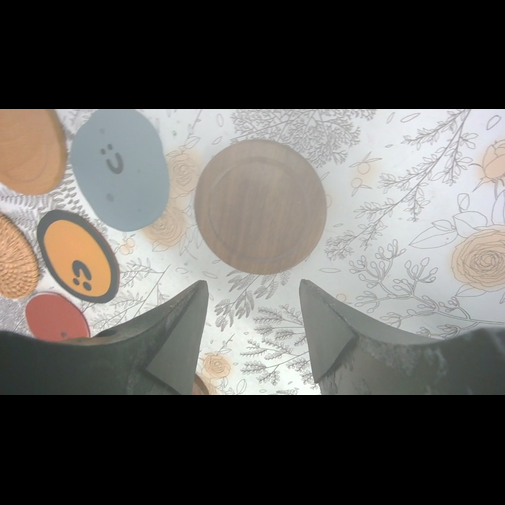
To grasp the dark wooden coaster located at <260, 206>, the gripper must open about 90 millimeters.
